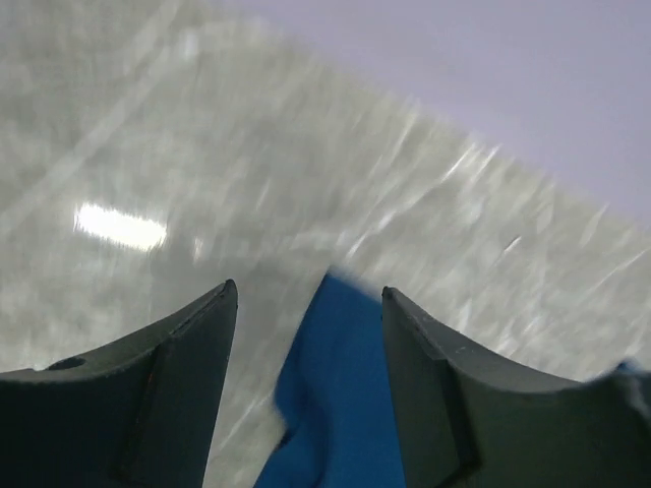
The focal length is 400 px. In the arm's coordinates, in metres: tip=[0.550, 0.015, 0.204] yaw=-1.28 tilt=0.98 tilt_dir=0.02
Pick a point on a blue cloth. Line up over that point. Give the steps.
Blue cloth: pixel (333, 397)
Spot straight below the gripper: (231, 276)
Gap right in the picture ~ 0.090 m
Gap up in the picture ~ -0.106 m
Picture right, in the arm's axes = (cos(yaw), sin(yaw)) = (cos(-1.28), sin(-1.28)) = (0.287, -0.958)
Picture up, in the arm's axes = (-sin(yaw), cos(yaw)) = (0.958, 0.287)
Move = gap right * picture right + gap up * picture up = 0.090 * (0.287, -0.958) + (-0.106) * (0.958, 0.287) = (-0.076, -0.117) m
Goal = tip + move = (0.550, 0.015) + (-0.076, -0.117) = (0.474, -0.102) m
Length of the move = sqrt((-0.076)**2 + (-0.117)**2) = 0.140 m
Lined up to begin with (within 0.02 m)? 0.140 >= 0.02, so no
